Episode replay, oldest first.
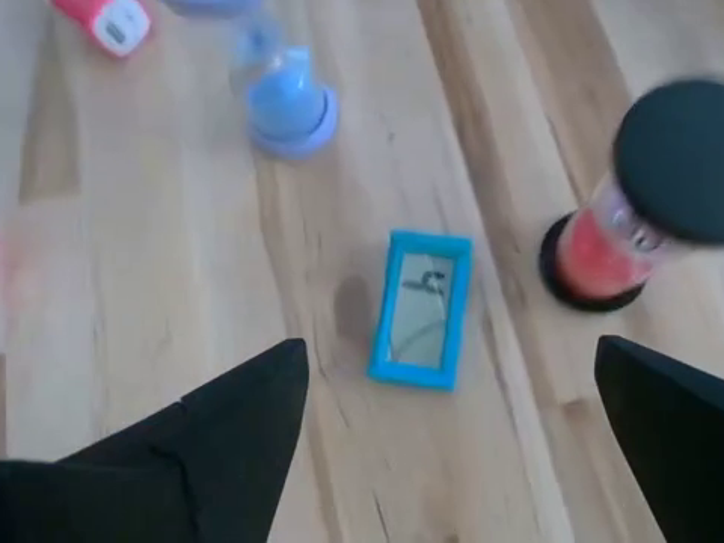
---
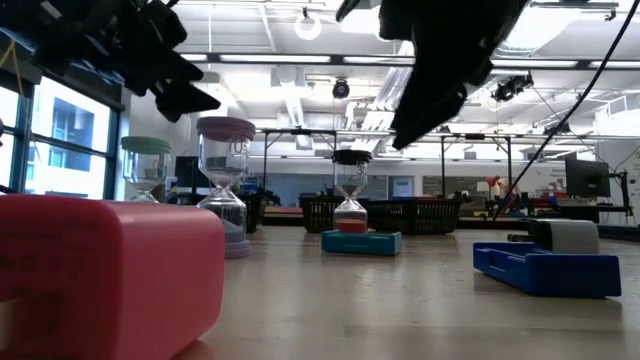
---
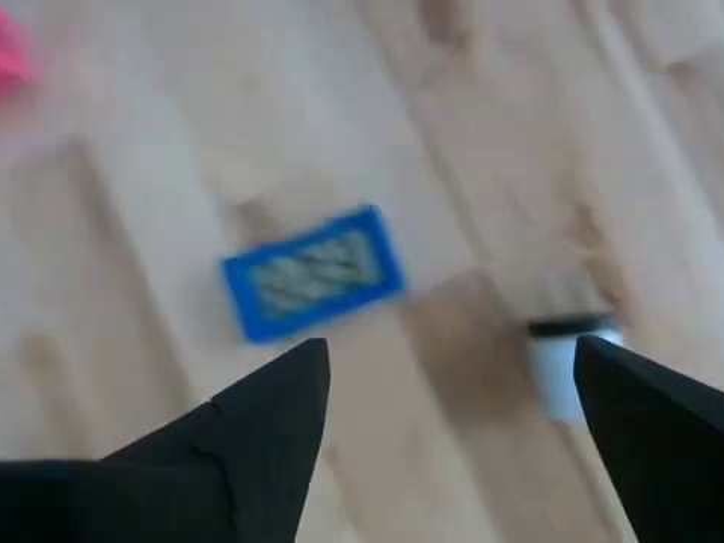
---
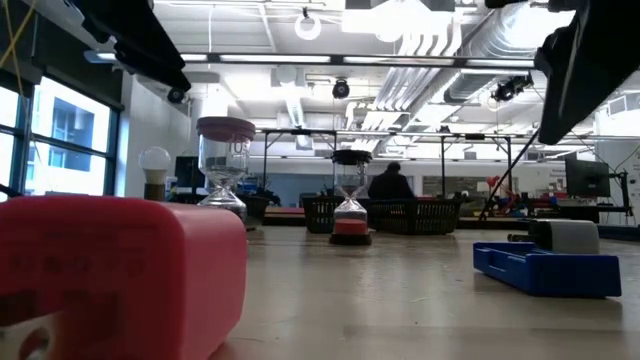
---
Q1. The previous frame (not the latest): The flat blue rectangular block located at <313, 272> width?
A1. 1.3 inches

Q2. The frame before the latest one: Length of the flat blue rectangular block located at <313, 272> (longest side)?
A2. 2.5 inches, roughly.

